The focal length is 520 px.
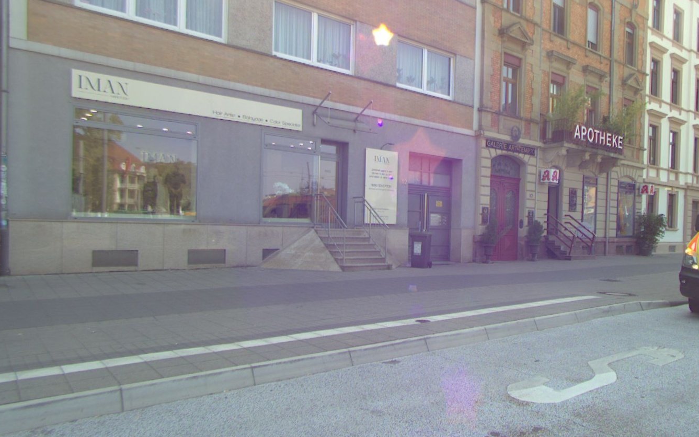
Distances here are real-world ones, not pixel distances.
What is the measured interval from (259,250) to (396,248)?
4590 mm

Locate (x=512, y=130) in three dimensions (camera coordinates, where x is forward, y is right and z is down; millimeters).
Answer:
(19244, 6192, -3211)

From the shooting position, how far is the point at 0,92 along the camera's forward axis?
1086cm

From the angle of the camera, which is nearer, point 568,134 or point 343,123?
point 343,123

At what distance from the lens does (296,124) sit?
14.4 meters

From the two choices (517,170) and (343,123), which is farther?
(517,170)

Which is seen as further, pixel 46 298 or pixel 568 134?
pixel 568 134

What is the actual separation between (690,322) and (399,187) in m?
10.3

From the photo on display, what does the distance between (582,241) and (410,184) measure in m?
9.94

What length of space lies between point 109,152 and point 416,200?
993 centimetres

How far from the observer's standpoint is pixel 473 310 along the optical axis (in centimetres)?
721

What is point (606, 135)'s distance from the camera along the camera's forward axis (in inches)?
842

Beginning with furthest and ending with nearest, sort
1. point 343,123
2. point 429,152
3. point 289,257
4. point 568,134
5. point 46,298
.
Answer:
point 568,134
point 429,152
point 343,123
point 289,257
point 46,298

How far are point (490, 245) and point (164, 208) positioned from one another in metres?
10.7

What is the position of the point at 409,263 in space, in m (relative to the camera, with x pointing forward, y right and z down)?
(15.83, 1.84, 1.35)

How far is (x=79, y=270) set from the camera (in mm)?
11542

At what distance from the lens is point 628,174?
81.0 ft

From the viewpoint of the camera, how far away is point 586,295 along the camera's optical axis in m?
8.81

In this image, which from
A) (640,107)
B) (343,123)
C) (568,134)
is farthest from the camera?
(640,107)

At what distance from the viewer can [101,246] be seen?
1178cm

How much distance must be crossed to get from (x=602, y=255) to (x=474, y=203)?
26.8 feet

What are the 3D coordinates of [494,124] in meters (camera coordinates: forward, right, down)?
(18.79, 5.35, -3.33)

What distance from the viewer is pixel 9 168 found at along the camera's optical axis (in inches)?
432
